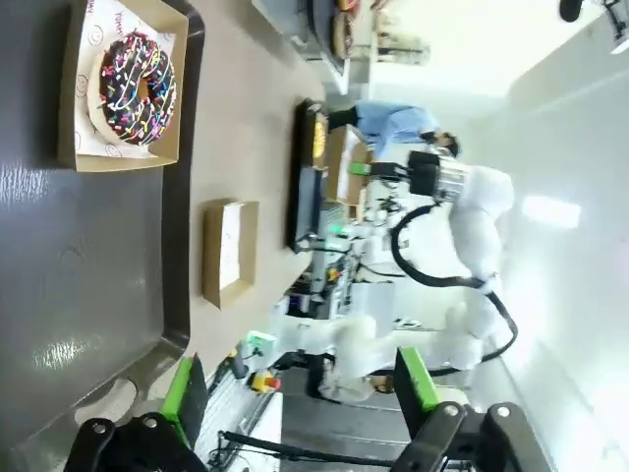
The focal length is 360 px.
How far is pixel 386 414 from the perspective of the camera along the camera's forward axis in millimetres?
3892

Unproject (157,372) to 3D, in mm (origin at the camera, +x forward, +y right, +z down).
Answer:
(346, -163, 139)

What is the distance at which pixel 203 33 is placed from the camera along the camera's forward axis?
327mm

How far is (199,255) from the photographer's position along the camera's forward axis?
46.6cm

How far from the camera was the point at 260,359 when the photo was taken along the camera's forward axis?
1139mm

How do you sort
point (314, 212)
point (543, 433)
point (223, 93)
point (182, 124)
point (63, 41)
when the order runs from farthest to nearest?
point (543, 433) > point (314, 212) > point (223, 93) > point (182, 124) > point (63, 41)

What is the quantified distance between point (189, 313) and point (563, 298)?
287.0 cm

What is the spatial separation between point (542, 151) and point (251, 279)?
328.7 cm

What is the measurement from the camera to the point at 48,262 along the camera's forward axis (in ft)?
0.71

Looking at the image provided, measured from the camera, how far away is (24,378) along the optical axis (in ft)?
0.61

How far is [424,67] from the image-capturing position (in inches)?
154.80

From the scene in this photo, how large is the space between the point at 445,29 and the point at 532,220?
262.3 centimetres

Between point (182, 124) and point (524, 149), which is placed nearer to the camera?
point (182, 124)

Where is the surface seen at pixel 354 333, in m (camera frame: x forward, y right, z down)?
(1.067, 0.142, 0.279)

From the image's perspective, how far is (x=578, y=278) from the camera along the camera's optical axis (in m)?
2.10

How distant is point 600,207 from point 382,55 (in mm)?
3350

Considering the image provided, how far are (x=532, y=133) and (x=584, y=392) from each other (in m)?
2.47

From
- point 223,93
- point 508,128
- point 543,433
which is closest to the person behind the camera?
point 223,93

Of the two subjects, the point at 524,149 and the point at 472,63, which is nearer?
the point at 524,149

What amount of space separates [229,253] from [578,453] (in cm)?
257.5

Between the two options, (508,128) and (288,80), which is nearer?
(288,80)

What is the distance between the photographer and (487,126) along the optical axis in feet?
13.48

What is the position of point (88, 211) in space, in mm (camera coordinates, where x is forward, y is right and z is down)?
(253, -179, -26)
